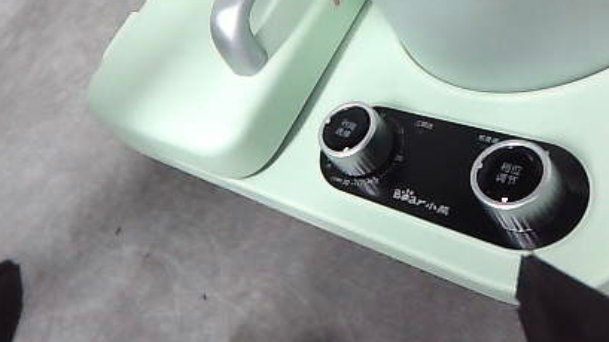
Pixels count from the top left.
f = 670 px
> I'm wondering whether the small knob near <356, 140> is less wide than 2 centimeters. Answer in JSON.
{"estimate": false}
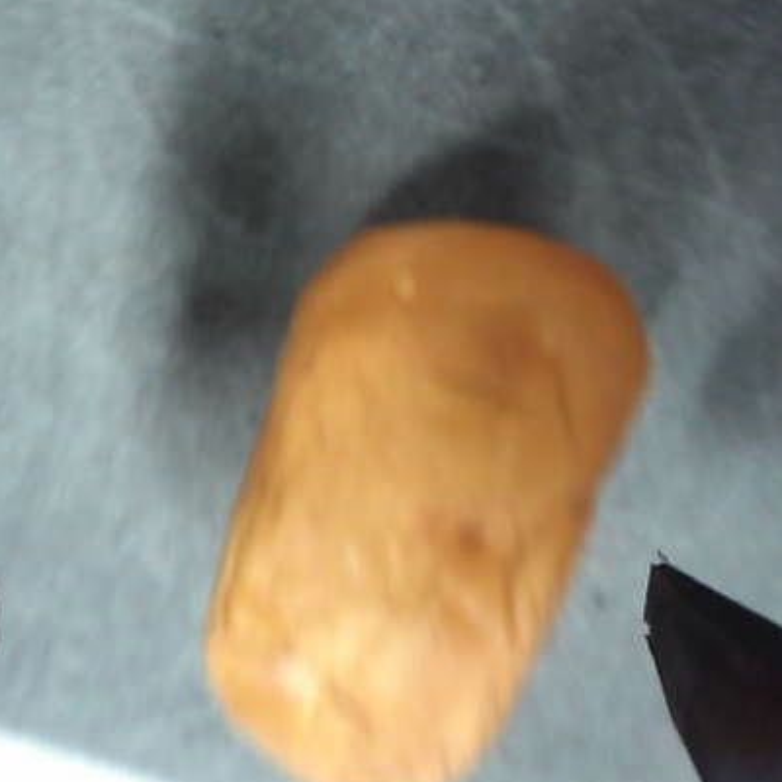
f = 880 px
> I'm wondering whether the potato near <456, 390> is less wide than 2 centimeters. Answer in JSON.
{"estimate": false}
